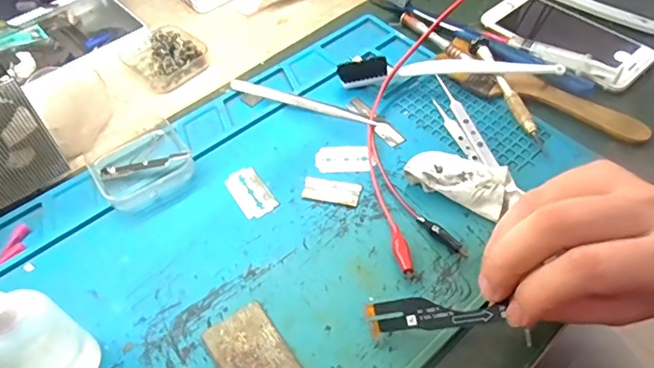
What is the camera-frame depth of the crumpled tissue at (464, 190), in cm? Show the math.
Edge pixels: (414, 155), (516, 202)
True span parallel to the image plane: about 7.4 cm
Apparent span = sqrt((516 - 414)^2 + (202 - 155)^2) = 112 px
Focal length: about 490 px
Depth = focal length * true span / apparent span = 490 * 7.4 / 112 = 32.4 cm
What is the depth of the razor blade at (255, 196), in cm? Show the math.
Edge pixels: (236, 171), (265, 214)
True span parallel to the image plane: about 3.6 cm
Apparent span = sqrt((265 - 236)^2 + (214 - 171)^2) = 52 px
Depth = focal length * true span / apparent span = 490 * 3.6 / 52 = 33.9 cm
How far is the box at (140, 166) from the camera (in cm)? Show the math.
Edge pixels: (101, 196), (187, 146)
True span parallel to the image plane: about 7.0 cm
Apparent span = sqrt((187 - 101)^2 + (196 - 146)^2) = 99 px
Depth = focal length * true span / apparent span = 490 * 7.0 / 99 = 34.6 cm
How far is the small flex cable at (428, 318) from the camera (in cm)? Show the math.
Edge pixels: (367, 317), (508, 300)
True span parallel to the image plane: about 7.3 cm
Apparent span = sqrt((508 - 367)^2 + (317 - 300)^2) = 142 px
Depth = focal length * true span / apparent span = 490 * 7.3 / 142 = 25.2 cm
